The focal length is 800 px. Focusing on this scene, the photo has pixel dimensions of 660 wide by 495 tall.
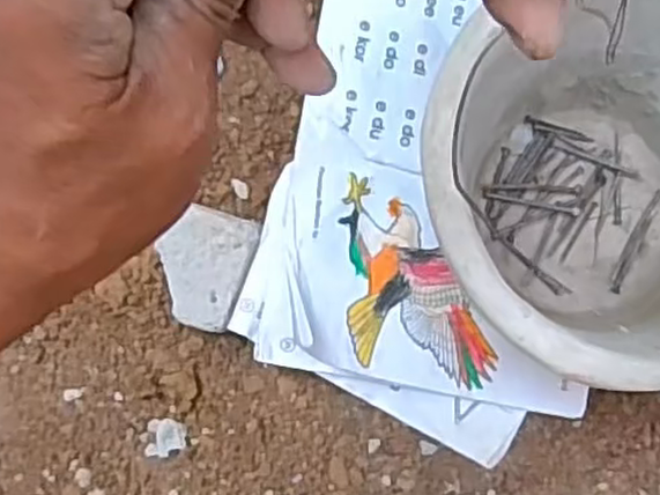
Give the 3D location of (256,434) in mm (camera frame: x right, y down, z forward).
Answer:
(-47, 127, 547)

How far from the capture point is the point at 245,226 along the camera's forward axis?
21.08 inches

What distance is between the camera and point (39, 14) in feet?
0.619

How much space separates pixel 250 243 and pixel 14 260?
1.054ft

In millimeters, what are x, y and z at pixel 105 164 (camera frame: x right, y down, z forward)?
(-52, -19, 204)

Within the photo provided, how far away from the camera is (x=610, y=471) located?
1.800 ft

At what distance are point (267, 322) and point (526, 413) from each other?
0.192m

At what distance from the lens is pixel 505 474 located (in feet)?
1.799

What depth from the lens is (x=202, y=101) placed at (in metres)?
0.214

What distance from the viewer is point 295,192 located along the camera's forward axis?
21.07 inches

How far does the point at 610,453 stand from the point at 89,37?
0.481 metres

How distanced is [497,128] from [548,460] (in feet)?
0.782

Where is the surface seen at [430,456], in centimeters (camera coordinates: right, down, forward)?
(7.2, 14.7, 54.9)

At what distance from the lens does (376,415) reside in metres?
0.554

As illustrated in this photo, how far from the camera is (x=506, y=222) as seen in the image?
56.2 cm

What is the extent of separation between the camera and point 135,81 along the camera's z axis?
204 millimetres

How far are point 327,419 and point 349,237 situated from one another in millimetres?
126

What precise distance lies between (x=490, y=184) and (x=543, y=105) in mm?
69
